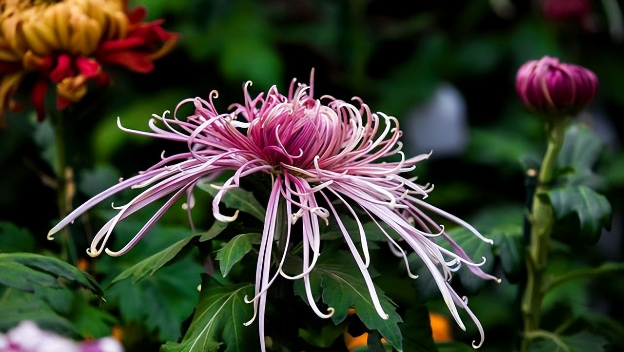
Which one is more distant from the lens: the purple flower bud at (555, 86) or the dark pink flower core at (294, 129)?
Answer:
the purple flower bud
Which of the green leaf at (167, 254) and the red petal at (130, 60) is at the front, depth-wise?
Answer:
the green leaf
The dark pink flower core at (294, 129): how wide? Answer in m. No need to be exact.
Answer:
0.04 m
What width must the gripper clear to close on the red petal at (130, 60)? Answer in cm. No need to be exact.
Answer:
1 cm
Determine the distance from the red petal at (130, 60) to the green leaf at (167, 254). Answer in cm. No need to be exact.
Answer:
14 cm
